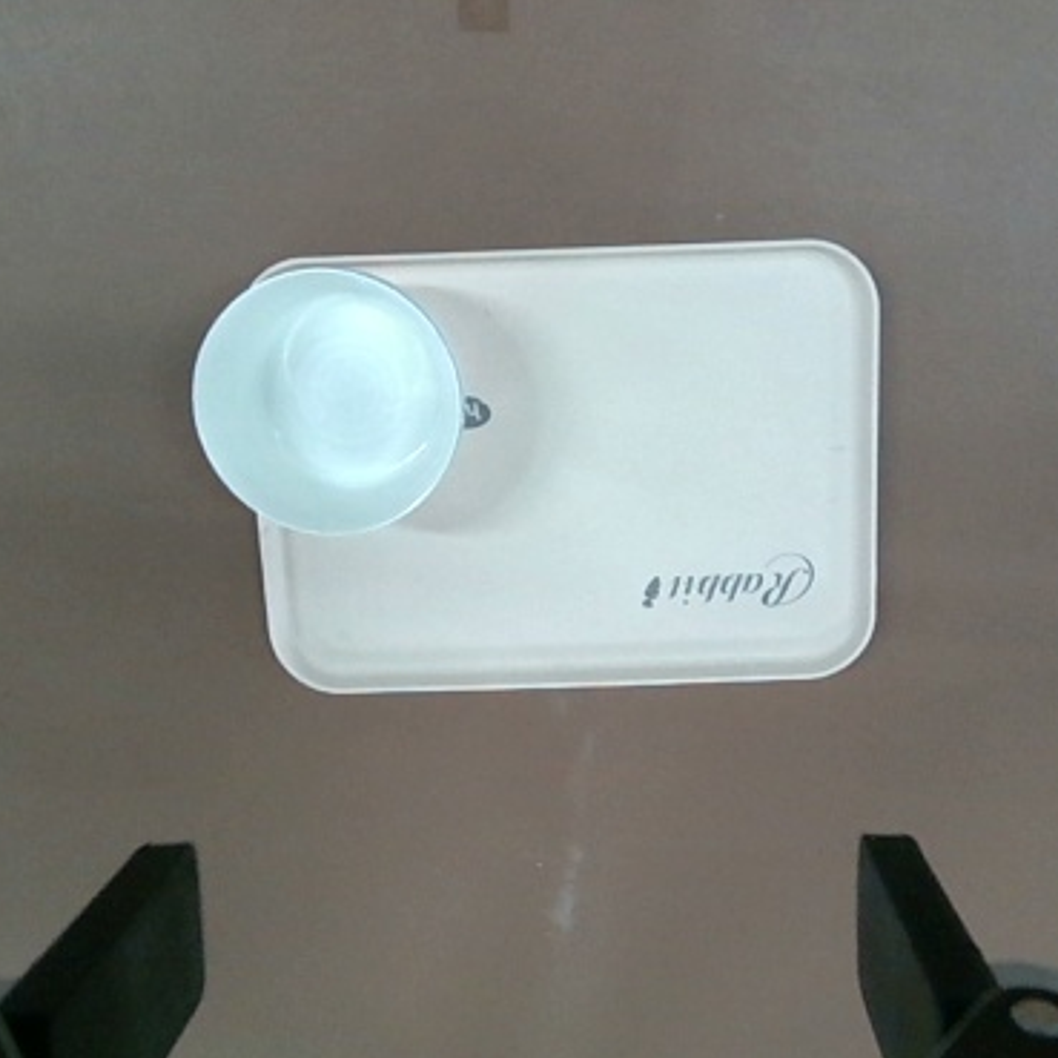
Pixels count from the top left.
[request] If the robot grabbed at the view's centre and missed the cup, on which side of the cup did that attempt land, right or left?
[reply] right
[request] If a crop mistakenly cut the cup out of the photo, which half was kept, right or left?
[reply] right
